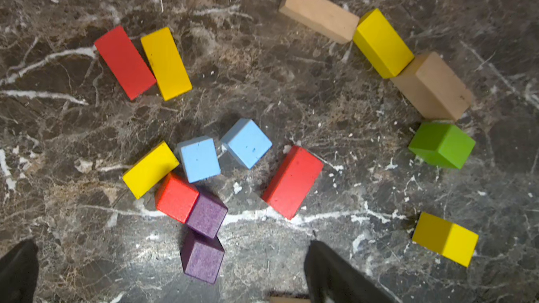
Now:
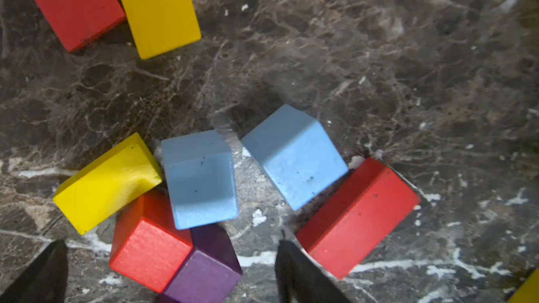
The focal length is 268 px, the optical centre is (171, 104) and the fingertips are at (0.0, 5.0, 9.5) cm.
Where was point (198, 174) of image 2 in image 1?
[197, 150]
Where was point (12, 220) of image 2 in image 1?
[95, 198]
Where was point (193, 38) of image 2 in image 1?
[188, 88]
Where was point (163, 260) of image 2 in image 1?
[184, 203]
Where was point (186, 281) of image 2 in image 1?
[197, 216]
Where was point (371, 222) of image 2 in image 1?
[299, 180]
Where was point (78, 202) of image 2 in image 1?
[135, 178]
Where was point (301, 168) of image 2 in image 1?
[247, 144]
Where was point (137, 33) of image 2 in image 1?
[162, 88]
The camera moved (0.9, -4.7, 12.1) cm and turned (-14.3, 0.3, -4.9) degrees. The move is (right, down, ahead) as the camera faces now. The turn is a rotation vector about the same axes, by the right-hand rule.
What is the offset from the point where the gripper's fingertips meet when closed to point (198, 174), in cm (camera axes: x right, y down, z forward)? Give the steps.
Match in image 1: (197, 150)
Lens distortion: small
Corrected for the turn = (197, 150) rotated by (14.3, -0.3, 4.9) degrees = (194, 85)
Disparity in y = 85 - 174 = -89 px
Pixels from centre = 85 - 104 = -19 px
Depth = (focal length * move down - pixels from centre * move ahead) / disparity = (268 * (-4.7) - (-19) * 12.1) / (-89) = (-1259.6 - (-229.9)) / (-89) = -1029.7 / (-89) = 11.6 cm
Right of the camera ≈ 1.2 cm
Down from the camera ≈ 2.8 cm
Offset = (right, down, depth) - fingertips = (1.2, 2.8, 11.6) - (0.0, 5.0, 9.5) = (1.2, -2.2, 2.1) cm
Between the fingers? no
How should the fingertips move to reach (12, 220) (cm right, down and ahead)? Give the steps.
Match in image 1: (95, 198)
Lens distortion: small
Corrected for the turn = (95, 198) rotated by (14.3, -0.3, 4.9) degrees = (93, 121)
Disparity in y = 121 - 220 = -99 px
Pixels from centre = 121 - 104 = 17 px
Depth = (focal length * move down - pixels from centre * move ahead) / disparity = (268 * (-4.7) - 17 * 12.1) / (-99) = (-1259.6 - 205.7) / (-99) = -1465.3 / (-99) = 14.8 cm
Right of the camera ≈ -8.8 cm
Down from the camera ≈ 6.0 cm
Offset = (right, down, depth) - fingertips = (-8.8, 6.0, 14.8) - (0.0, 5.0, 9.5) = (-8.8, 1.0, 5.3) cm
Between the fingers? no
